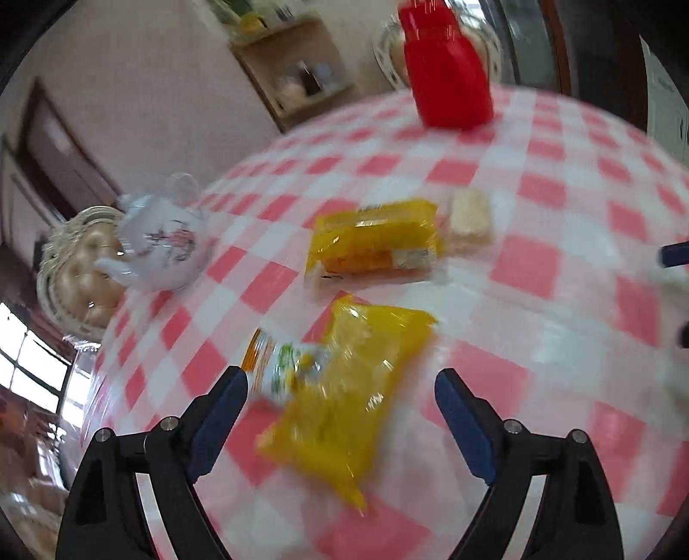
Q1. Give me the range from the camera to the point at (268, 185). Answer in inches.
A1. 17.2 inches

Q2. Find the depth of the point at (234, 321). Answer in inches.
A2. 10.0 inches

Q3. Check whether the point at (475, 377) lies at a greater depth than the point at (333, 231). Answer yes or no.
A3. no

